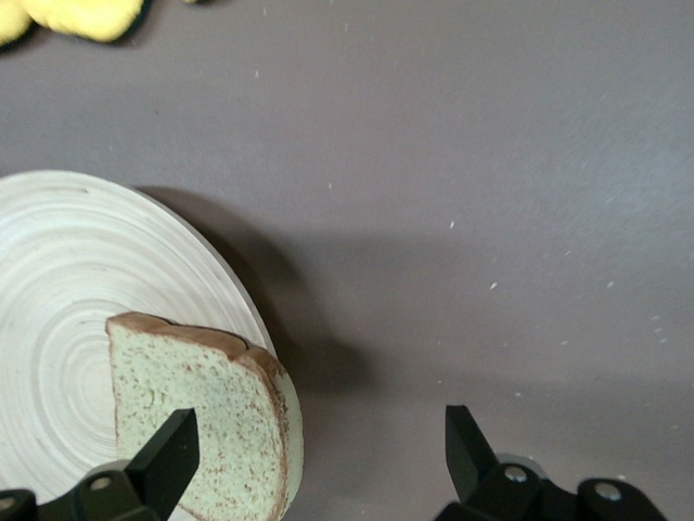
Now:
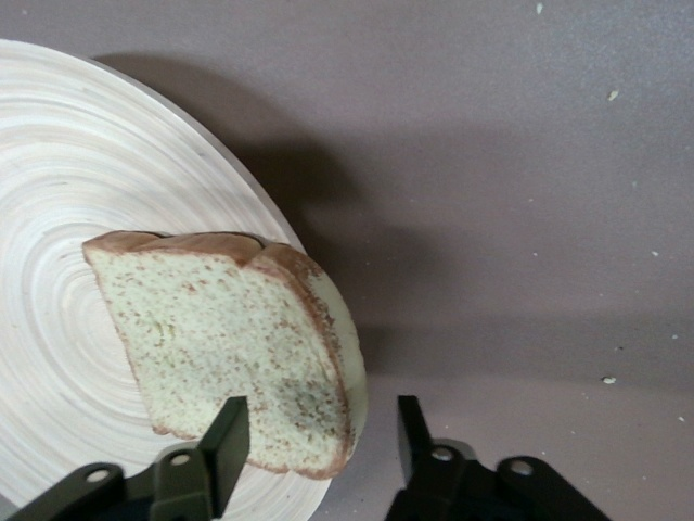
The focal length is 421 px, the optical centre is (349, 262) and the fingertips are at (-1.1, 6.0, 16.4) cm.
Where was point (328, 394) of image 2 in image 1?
[273, 463]
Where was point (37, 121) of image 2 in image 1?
[102, 227]
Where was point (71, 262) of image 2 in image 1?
[87, 327]
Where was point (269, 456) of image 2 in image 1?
[217, 512]
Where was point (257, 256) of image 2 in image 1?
[243, 355]
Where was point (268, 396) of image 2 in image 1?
[228, 460]
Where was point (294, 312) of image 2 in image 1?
[261, 398]
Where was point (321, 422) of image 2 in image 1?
[264, 485]
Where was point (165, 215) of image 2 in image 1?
[177, 308]
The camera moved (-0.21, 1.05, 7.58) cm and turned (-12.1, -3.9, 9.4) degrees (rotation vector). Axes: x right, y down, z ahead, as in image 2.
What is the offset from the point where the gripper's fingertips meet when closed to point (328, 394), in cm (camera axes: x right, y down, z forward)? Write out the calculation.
In image 1: (273, 463)
Lens distortion: small, but the shift is too small to rely on once the turn is undone
Estimated depth ≈ 16.1 cm
Right of the camera = (x - centre x) × depth / focal length = (328 - 349) × 16.1 / 421 = -0.8 cm
Down from the camera = (y - centre y) × depth / focal length = (394 - 262) × 16.1 / 421 = 5.0 cm
From the fingertips = (right, down, depth) - fingertips = (-0.8, 5.0, 16.1) - (-1.1, 6.0, 16.4) = (0.3, -1.0, -0.3) cm
Between the fingers? yes
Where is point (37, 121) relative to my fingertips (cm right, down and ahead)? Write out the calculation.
In image 1: (102, 227)
Lens distortion: small
With the camera's turn undone = (102, 227) rotated by (12.1, 3.9, -9.4) degrees = (123, 177)
Disparity in x = 123 - 37 = 86 px
Pixels from centre = 123 - 349 = -226 px
Depth = (focal length × move right - pixels from centre × move ahead) / disparity = (421 × (-0.21) - (-226) × 7.58) / 86 = (-88.41 - (-1713.08)) / 86 = 1624.67 / 86 = 18.9 cm
Right of the camera ≈ -14.2 cm
Down from the camera ≈ -6.4 cm
From the fingertips = (right, down, depth) - fingertips = (-14.2, -6.4, 18.9) - (-1.1, 6.0, 16.4) = (-13.1, -12.4, 2.5) cm
Between the fingers? no
